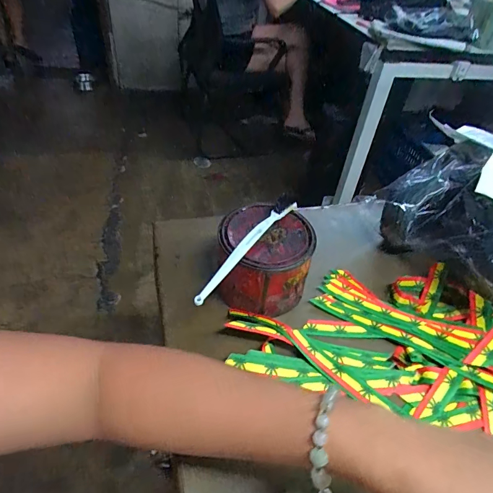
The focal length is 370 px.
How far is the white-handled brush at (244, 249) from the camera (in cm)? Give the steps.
Edges: (294, 202), (193, 303)
Real size across the line of sight ≈ 14.8 cm
Apparent size = √((294 - 193)² + (303 - 202)²) = 143 px
Distance from the camera = focal length · real size / apparent size = 370 · 14.8 / 143 = 38.3 cm
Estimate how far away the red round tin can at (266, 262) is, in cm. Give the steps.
Edges: (267, 203), (268, 316)
Real size across the line of sight ≈ 13.0 cm
Apparent size = √((268 - 267)² + (316 - 203)²) = 113 px
Distance from the camera = focal length · real size / apparent size = 370 · 13.0 / 113 = 42.6 cm
